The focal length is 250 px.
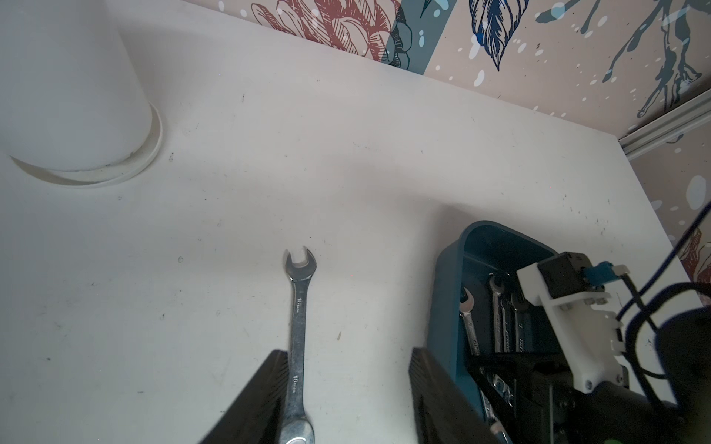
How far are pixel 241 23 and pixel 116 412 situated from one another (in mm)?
468

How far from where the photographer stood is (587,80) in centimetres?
50.1

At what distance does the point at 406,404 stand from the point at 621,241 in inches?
19.45

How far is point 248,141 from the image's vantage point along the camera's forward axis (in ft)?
1.02

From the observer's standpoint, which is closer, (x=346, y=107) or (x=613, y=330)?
(x=613, y=330)

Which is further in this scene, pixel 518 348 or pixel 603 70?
pixel 603 70

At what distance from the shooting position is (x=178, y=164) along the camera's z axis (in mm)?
274

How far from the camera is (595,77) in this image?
0.50m

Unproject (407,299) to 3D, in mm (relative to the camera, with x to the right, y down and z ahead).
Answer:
(64, 88, 288)

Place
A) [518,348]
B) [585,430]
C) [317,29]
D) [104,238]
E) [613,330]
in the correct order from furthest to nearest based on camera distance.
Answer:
[317,29] → [518,348] → [104,238] → [613,330] → [585,430]

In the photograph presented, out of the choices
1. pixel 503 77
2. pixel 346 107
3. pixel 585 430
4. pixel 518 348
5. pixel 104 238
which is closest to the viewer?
pixel 585 430

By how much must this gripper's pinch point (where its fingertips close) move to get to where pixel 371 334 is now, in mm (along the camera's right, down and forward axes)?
(21, 65, 167)

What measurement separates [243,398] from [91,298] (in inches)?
9.32

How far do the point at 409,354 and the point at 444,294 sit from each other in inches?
2.77

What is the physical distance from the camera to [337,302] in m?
0.27

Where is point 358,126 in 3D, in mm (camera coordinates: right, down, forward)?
(9, -127, 372)

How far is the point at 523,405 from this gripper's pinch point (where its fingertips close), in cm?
18.5

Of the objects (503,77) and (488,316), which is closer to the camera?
(488,316)

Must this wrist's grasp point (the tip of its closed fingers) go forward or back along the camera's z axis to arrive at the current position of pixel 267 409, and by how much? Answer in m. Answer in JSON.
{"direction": "back", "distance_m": 0.020}

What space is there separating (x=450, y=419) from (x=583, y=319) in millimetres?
210

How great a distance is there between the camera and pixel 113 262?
224 mm

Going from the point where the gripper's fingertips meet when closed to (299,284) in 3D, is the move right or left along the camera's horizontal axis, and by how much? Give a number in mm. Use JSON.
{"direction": "left", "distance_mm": 55}

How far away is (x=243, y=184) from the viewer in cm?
28.7

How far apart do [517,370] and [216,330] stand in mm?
263

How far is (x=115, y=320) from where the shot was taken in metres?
0.21

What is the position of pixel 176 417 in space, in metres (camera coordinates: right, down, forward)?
(-0.139, 0.148, 0.197)

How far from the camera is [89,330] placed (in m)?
0.20
